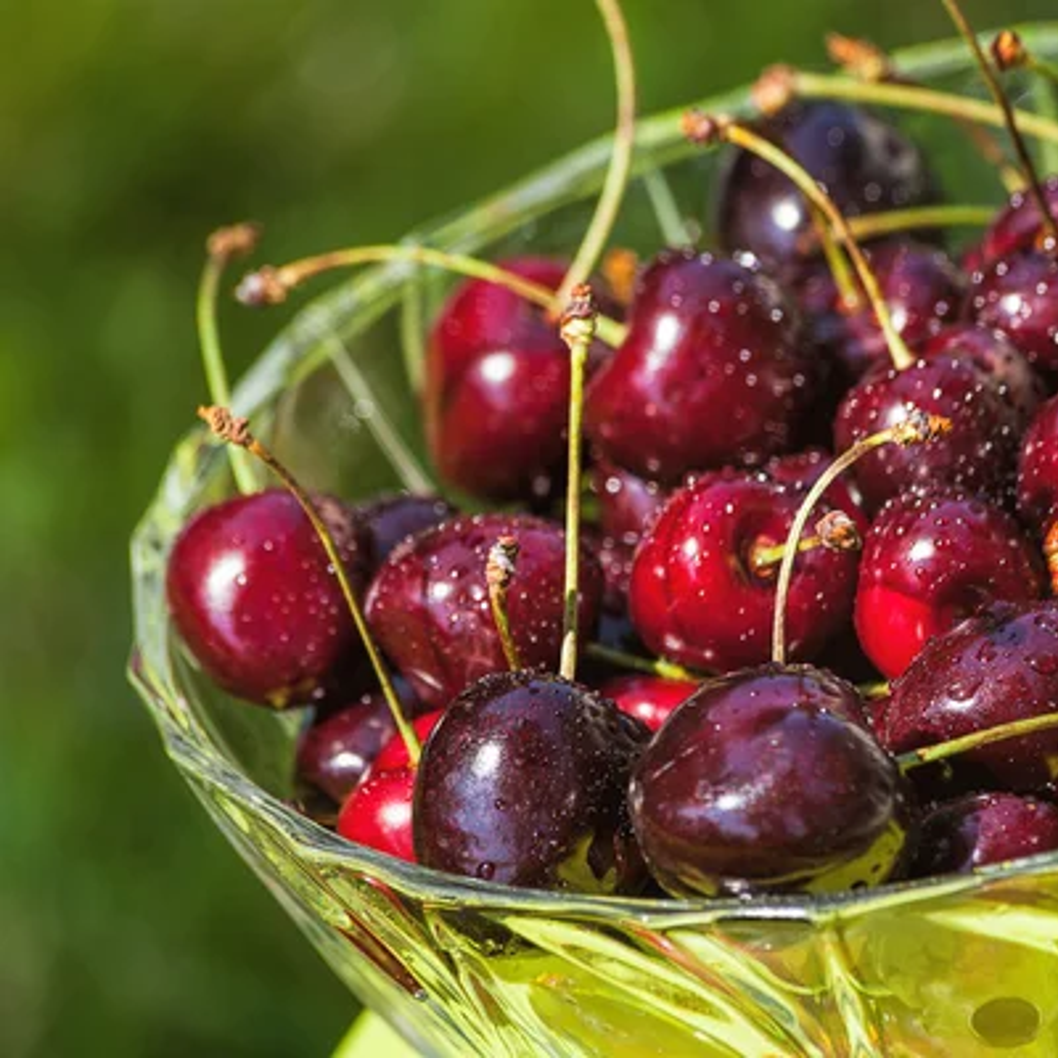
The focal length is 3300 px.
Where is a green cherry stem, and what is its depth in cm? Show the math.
Position in the image: (337, 567)
Edges: (215, 406), (416, 763)
Apparent span = √((416 - 215)² + (763 - 406)²) = 410 px
Physical span ≈ 4.0 cm
Depth = focal length · physical span / apparent span = 3300 · 4.0 / 410 = 32.2 cm
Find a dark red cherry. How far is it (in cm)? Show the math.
Position in the image: (768, 789)
Edges: (630, 797), (905, 786)
Apparent span = √((905 - 630)² + (797 - 786)²) = 275 px
Physical span ≈ 2.3 cm
Depth = focal length · physical span / apparent span = 3300 · 2.3 / 275 = 27.6 cm
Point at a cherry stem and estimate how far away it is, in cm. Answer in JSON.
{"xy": [985, 115], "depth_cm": 37.2}
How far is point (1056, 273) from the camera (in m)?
0.337
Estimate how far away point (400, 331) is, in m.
0.394
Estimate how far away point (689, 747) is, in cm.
27.7
